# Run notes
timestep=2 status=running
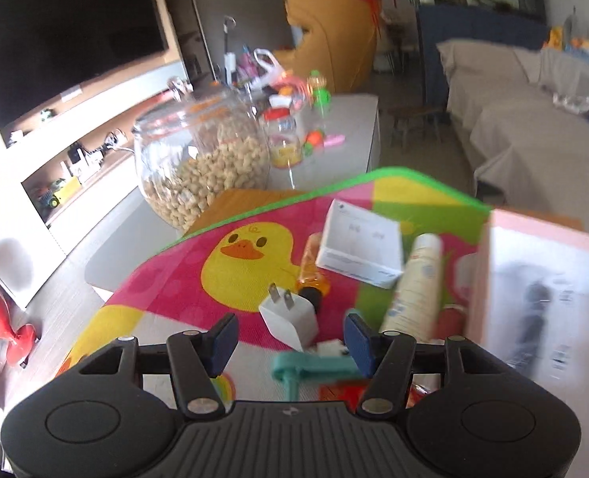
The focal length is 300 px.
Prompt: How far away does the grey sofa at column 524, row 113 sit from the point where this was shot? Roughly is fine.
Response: 740 mm

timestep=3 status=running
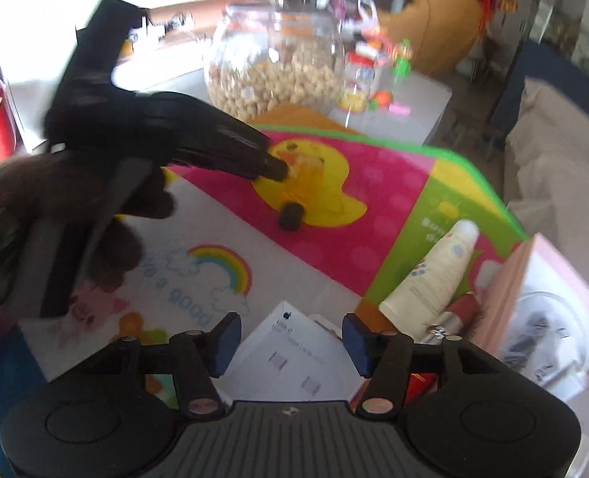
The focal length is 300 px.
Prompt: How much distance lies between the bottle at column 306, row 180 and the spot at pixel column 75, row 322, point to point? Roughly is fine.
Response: 237 mm

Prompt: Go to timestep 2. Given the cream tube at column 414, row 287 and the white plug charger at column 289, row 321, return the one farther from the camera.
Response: the cream tube

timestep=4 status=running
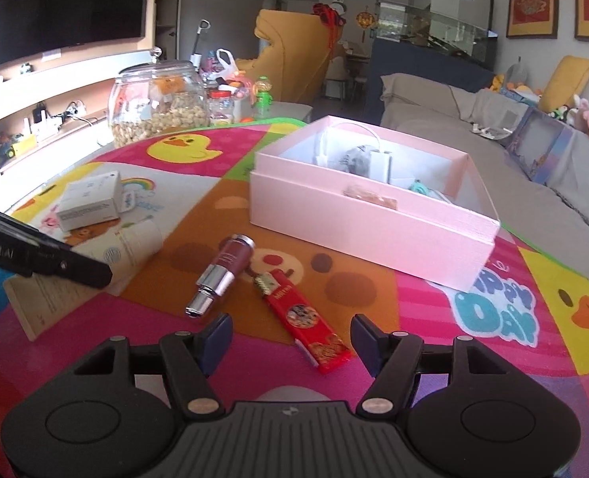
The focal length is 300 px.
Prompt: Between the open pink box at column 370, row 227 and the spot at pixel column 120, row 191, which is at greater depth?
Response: the spot at pixel column 120, row 191

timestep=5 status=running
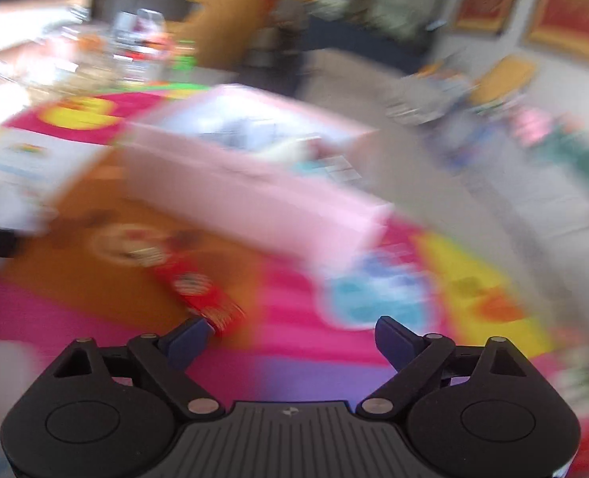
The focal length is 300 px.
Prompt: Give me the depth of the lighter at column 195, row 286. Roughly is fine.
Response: 169 mm

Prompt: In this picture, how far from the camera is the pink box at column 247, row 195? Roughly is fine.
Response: 201 mm

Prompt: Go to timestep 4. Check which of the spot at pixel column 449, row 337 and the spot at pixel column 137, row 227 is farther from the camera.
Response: the spot at pixel column 137, row 227

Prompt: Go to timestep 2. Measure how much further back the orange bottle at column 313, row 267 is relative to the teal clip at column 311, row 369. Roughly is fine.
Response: 71 mm

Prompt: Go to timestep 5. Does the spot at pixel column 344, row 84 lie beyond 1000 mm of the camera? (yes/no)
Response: yes

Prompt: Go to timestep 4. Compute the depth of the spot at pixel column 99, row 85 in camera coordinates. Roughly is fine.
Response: 1859 mm

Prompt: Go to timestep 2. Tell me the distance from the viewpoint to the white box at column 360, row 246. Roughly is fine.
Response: 239 mm

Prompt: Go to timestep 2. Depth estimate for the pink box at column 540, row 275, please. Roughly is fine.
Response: 181 mm

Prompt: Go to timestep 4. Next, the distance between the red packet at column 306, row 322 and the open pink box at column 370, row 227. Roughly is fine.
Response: 93 mm

